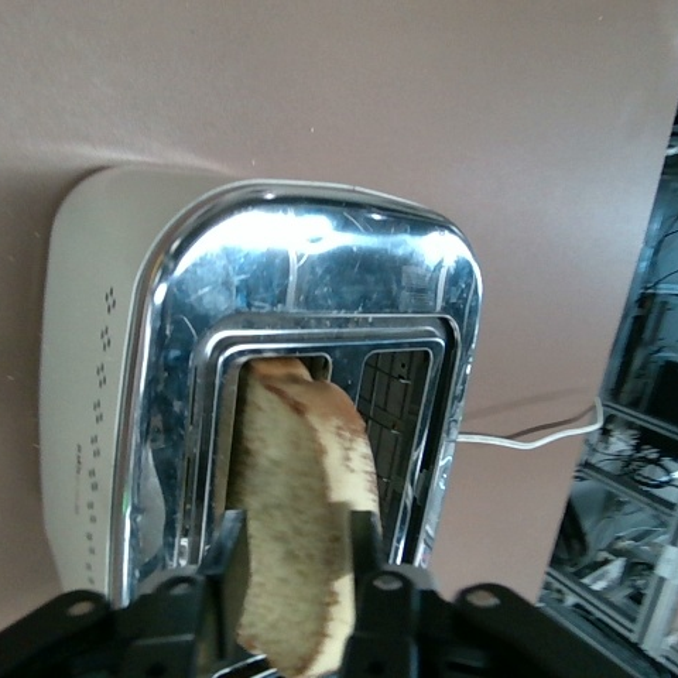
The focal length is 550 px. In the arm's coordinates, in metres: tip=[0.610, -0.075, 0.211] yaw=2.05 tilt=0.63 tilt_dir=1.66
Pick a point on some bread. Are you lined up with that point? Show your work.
Bread: pixel (300, 523)
Where the gripper would land, going straight down: (267, 506)
Offset right in the image ≈ 0.007 m
Offset up in the image ≈ -0.004 m
Image right, in the arm's axes = (cos(yaw), sin(yaw)) = (cos(2.05), sin(2.05)) = (-0.461, 0.887)
Image up, in the arm's axes = (-sin(yaw), cos(yaw)) = (-0.887, -0.461)
Move = offset right * image right + offset up * image up = 0.007 * (-0.461, 0.887) + (-0.004) * (-0.887, -0.461) = (0.000, 0.008) m
New position = tip + move = (0.610, -0.075) + (0.000, 0.008) = (0.610, -0.067) m
Distance to move = sqrt(0.000^2 + 0.008^2) = 0.008 m
Lined up (within 0.02 m)? 0.008 < 0.02, so yes
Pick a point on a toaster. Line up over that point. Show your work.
Toaster: pixel (92, 425)
Where the gripper would land, going straight down: (267, 506)
Offset right in the image ≈ -0.040 m
Offset up in the image ≈ 0.018 m
Image right, in the arm's axes = (cos(yaw), sin(yaw)) = (cos(2.05), sin(2.05)) = (-0.461, 0.887)
Image up, in the arm's axes = (-sin(yaw), cos(yaw)) = (-0.887, -0.461)
Move = offset right * image right + offset up * image up = -0.040 * (-0.461, 0.887) + 0.018 * (-0.887, -0.461) = (0.002, -0.044) m
New position = tip + move = (0.610, -0.075) + (0.002, -0.044) = (0.612, -0.119) m
Distance to move = sqrt(0.002^2 + (-0.044)^2) = 0.044 m
Lined up before the move (within 0.02 m)? 0.044 >= 0.02, so no
